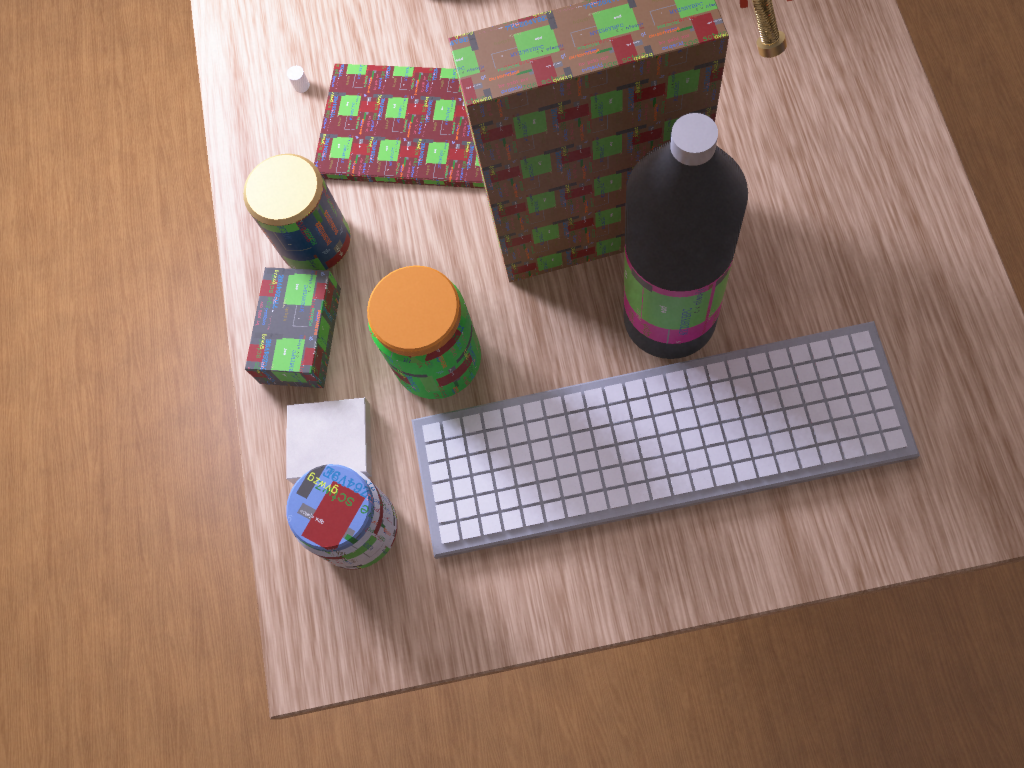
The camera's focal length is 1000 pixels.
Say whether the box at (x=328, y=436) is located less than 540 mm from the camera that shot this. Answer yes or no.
No.
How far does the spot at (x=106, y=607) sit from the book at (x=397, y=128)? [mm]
1060
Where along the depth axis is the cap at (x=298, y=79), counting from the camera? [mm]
1047
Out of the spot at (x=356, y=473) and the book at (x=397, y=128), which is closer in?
spot at (x=356, y=473)
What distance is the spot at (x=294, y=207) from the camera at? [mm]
896
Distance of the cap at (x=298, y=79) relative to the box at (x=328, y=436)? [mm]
394
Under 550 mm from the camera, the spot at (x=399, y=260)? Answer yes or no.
No.
